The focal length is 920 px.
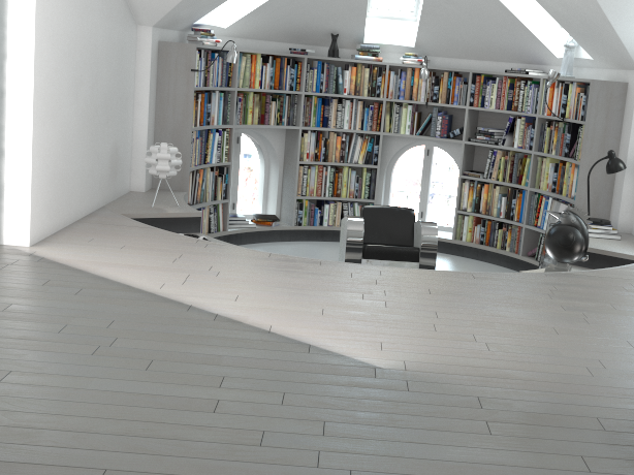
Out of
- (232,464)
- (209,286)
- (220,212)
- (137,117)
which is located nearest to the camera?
(232,464)

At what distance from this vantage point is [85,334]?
4.18 m

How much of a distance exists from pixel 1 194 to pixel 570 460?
4.00 metres

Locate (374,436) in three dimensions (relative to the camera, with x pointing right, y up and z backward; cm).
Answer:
(21, -71, -326)

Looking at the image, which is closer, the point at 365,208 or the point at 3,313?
the point at 3,313

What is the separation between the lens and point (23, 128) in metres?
5.70

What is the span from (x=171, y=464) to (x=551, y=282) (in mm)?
3676

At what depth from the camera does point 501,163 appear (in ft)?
31.9

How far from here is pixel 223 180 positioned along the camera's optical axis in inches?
373

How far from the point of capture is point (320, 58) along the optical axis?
32.7 ft

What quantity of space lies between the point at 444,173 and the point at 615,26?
2722 cm

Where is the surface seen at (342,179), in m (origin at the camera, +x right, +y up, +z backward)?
(0.29, 0.66, -10.33)

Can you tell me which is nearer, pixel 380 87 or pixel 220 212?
pixel 220 212

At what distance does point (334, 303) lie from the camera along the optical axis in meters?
5.04

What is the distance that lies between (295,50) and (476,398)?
682 centimetres

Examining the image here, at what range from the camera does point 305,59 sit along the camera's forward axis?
32.4 feet

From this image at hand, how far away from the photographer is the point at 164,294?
195 inches

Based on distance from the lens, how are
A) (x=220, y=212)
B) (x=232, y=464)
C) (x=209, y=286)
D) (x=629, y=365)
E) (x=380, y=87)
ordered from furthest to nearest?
(x=380, y=87) > (x=220, y=212) > (x=209, y=286) > (x=629, y=365) > (x=232, y=464)

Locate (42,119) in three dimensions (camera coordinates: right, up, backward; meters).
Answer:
(-1.73, 0.75, -5.88)

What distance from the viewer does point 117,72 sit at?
24.9 feet

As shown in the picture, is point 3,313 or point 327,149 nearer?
point 3,313

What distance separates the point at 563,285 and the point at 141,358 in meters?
3.10

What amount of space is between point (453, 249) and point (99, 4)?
4.92m
